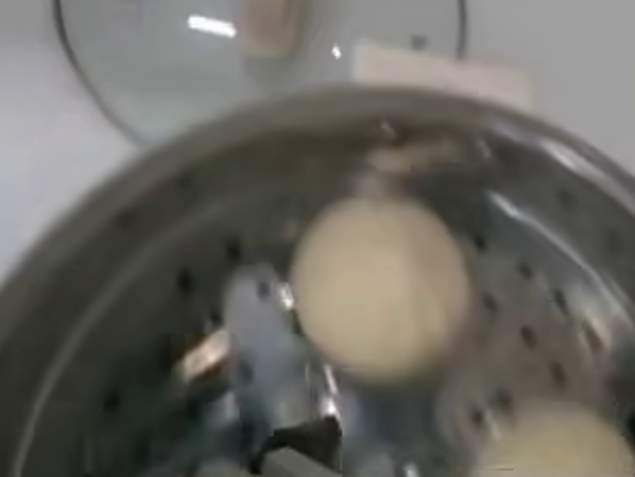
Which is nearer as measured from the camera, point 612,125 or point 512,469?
point 512,469

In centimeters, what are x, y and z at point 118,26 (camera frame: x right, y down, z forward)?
(-12.9, -14.1, 50.8)

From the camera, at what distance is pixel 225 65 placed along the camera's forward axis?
0.502m

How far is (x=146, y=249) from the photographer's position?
0.278 m

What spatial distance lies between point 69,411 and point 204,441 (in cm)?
5.1

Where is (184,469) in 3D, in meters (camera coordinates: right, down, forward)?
(-0.051, 0.091, 0.291)

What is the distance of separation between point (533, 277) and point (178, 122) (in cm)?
27.1

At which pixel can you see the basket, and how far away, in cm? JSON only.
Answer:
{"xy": [41, 411], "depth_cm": 26.3}

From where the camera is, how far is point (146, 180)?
0.827ft

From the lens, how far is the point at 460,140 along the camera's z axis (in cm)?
27.9

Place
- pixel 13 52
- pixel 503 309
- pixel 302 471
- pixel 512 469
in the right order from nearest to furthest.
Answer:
pixel 302 471, pixel 512 469, pixel 503 309, pixel 13 52

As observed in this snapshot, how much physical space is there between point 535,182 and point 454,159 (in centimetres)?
3.6

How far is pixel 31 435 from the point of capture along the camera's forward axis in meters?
0.260

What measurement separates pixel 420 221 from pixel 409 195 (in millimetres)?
15

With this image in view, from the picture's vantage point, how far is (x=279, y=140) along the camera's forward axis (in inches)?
10.56

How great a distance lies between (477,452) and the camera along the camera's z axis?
289 millimetres

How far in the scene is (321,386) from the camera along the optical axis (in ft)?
0.979

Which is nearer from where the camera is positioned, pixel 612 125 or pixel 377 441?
pixel 377 441
